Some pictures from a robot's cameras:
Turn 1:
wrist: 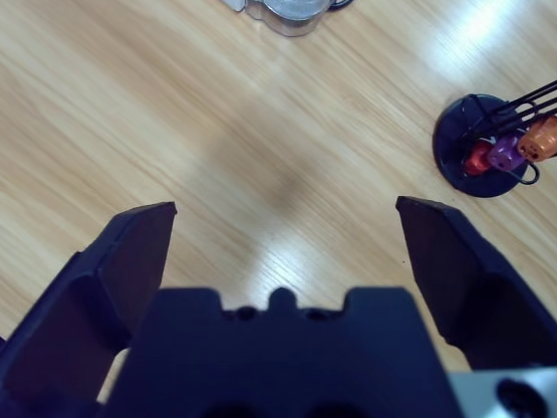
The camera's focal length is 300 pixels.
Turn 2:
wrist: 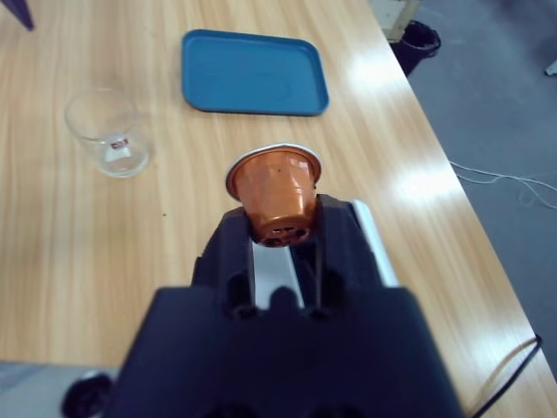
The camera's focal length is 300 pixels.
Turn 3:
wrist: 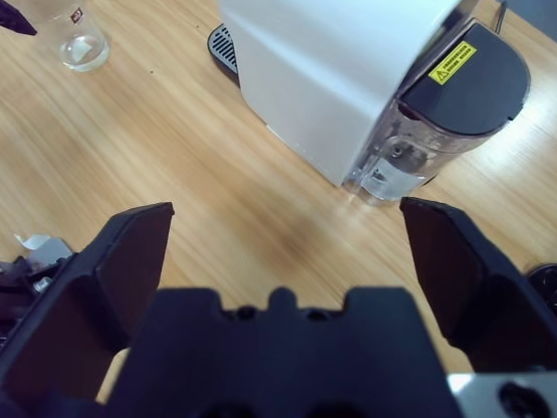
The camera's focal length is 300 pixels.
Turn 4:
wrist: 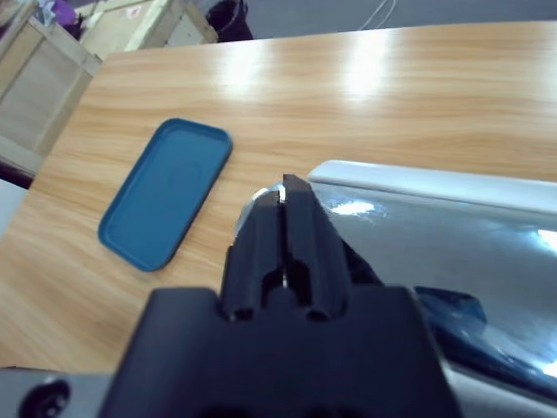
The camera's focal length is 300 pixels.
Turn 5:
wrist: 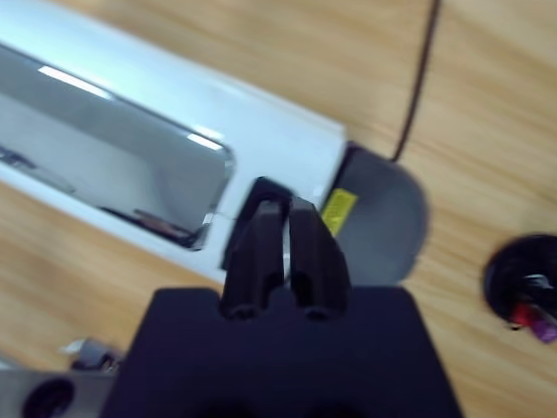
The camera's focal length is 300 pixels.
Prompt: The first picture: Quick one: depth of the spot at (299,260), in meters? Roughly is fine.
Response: Roughly 0.30 meters from the viewpoint.

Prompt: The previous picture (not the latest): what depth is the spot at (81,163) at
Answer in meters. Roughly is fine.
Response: 0.58 meters, roughly.

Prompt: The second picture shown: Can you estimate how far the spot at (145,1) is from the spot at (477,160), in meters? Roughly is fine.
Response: Around 1.70 meters, point to point.

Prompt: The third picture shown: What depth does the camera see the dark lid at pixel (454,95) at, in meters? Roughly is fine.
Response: It's 0.21 meters away.

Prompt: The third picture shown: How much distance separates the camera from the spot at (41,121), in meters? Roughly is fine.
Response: Maybe 0.39 meters.

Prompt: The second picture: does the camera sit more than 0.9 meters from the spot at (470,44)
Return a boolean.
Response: True

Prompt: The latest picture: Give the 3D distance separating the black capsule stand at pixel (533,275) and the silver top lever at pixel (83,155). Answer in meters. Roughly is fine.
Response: Best guess: 0.43 meters.

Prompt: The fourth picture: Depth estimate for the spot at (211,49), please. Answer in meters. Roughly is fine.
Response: Maybe 0.54 meters.

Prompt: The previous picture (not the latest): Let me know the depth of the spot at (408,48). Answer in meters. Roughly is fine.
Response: The depth is 0.38 meters.

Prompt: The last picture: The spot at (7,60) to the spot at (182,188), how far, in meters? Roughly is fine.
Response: Just about 0.09 meters.

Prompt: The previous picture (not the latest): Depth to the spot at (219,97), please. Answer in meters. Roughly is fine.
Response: I'd estimate 0.49 meters.

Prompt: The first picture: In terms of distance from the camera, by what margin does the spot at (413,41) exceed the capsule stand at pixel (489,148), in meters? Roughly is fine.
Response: That's about 0.05 meters.

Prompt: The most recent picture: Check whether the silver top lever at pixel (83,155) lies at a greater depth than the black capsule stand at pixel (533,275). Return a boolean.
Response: False

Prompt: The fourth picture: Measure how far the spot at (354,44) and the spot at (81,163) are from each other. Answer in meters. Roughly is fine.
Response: Best guess: 0.53 meters.

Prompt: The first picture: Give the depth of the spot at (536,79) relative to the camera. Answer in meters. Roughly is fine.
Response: The depth is 0.34 meters.

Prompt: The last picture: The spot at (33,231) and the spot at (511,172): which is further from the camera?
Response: The spot at (33,231) is further.

